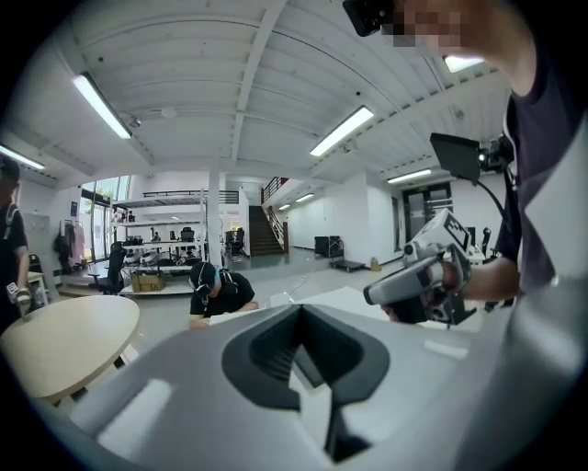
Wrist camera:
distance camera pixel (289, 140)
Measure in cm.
231.7 centimeters
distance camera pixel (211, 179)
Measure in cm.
260.1 centimeters
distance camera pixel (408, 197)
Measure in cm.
438.7 centimeters
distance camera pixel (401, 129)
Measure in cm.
171.2 centimeters
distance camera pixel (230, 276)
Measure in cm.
107.4 centimeters
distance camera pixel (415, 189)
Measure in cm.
410.3 centimeters
